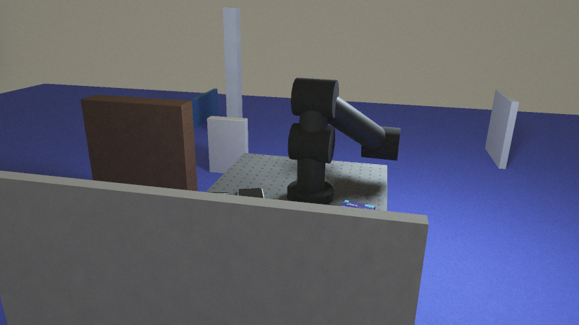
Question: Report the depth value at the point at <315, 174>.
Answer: 1.15 m.

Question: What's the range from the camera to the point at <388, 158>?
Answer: 1.30 m.

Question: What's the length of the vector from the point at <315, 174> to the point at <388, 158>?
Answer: 0.27 m.

